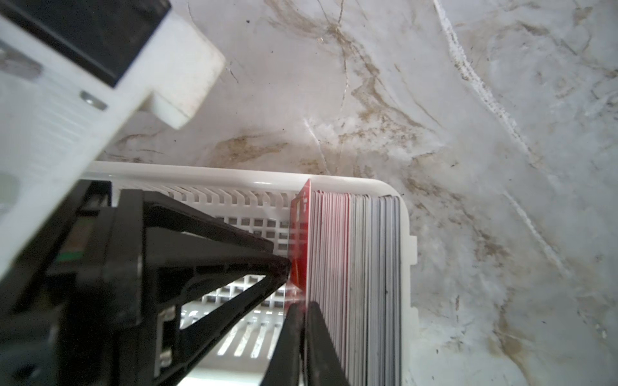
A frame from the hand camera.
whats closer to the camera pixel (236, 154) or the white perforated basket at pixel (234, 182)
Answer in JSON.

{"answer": "white perforated basket at pixel (234, 182)"}

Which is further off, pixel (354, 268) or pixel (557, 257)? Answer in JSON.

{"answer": "pixel (557, 257)"}

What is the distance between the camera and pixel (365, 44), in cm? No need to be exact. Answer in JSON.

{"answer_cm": 18}

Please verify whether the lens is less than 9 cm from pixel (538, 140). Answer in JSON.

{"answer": false}

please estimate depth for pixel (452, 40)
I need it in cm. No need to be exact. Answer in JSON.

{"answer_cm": 18}

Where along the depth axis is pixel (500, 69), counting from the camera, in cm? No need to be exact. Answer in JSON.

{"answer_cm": 17}

